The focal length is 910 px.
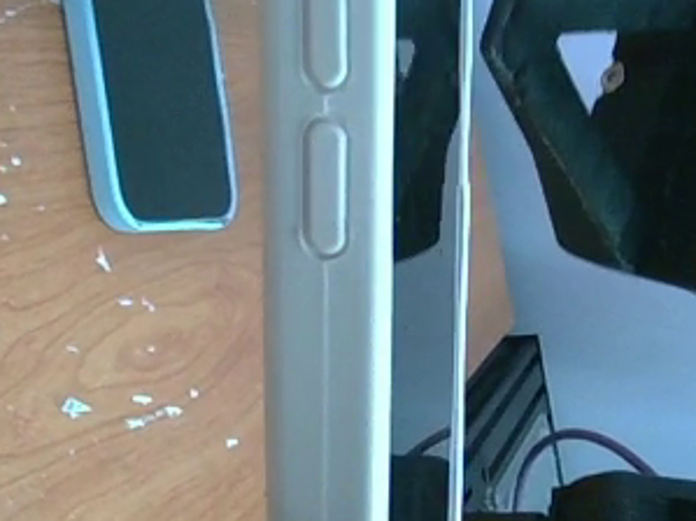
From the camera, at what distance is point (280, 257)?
0.078 m

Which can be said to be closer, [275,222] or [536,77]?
[275,222]

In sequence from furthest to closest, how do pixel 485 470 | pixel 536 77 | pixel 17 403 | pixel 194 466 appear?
pixel 485 470 > pixel 194 466 > pixel 17 403 > pixel 536 77

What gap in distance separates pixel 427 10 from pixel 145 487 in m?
0.236

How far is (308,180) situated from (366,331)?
0.045 feet

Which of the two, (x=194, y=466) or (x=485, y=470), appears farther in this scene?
(x=485, y=470)

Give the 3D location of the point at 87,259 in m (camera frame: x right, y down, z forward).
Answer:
(-0.089, 0.000, 0.310)

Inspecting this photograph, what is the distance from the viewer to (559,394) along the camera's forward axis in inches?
31.83

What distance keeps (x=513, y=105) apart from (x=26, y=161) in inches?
6.97

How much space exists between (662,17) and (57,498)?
8.59 inches

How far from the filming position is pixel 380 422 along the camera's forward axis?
3.14 inches

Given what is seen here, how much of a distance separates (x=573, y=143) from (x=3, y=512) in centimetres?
19.1

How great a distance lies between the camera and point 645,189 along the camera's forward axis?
0.688 feet

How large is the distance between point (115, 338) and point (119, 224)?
0.040 m

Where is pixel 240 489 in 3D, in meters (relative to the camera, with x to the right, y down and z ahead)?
(-0.045, 0.096, 0.373)

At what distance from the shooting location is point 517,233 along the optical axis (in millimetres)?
778

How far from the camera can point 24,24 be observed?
0.299 metres

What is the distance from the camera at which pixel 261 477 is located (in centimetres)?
38.7

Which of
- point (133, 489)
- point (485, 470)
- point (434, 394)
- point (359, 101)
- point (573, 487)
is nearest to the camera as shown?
point (359, 101)

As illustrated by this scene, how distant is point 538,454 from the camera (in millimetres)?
747

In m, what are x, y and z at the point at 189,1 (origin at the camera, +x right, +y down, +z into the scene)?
(-0.063, -0.102, 0.367)

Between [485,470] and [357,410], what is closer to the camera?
[357,410]

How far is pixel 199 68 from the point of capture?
365 mm
